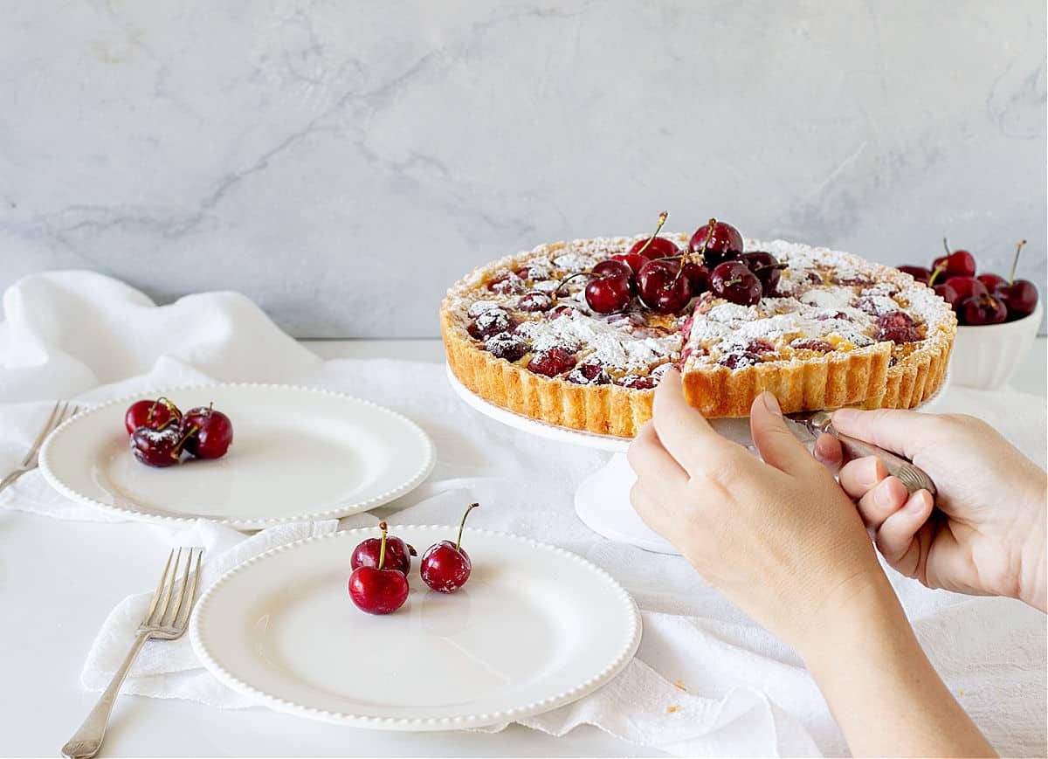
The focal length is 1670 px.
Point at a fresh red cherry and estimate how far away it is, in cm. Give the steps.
Location: (378, 584)
Endpoints: (376, 613), (382, 522)
Apparent size = sqrt((382 - 376)^2 + (613 - 522)^2) = 91 px
Real size ≈ 4.4 cm
Distance from the camera = focal length * real size / apparent size = 1670 * 4.4 / 91 = 80.7 cm
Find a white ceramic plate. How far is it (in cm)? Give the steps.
Location: (423, 643)
Endpoints: (189, 633), (639, 633)
Apparent size = 639 - 189 = 450 px
Real size ≈ 21.2 cm
Distance from the camera = focal length * real size / apparent size = 1670 * 21.2 / 450 = 78.7 cm
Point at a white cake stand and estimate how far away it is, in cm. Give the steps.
Location: (611, 476)
Endpoints: (456, 392), (929, 409)
Apparent size = sqrt((929 - 456)^2 + (409 - 392)^2) = 473 px
Real size ≈ 26.1 cm
Distance from the camera = focal length * real size / apparent size = 1670 * 26.1 / 473 = 92.2 cm
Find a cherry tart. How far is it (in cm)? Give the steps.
Location: (700, 331)
Endpoints: (444, 331), (952, 331)
Apparent size = 952 - 444 = 508 px
Real size ≈ 27.4 cm
Distance from the camera = focal length * real size / apparent size = 1670 * 27.4 / 508 = 90.1 cm
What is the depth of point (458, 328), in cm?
93.3
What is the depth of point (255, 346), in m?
1.20
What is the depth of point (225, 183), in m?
1.23
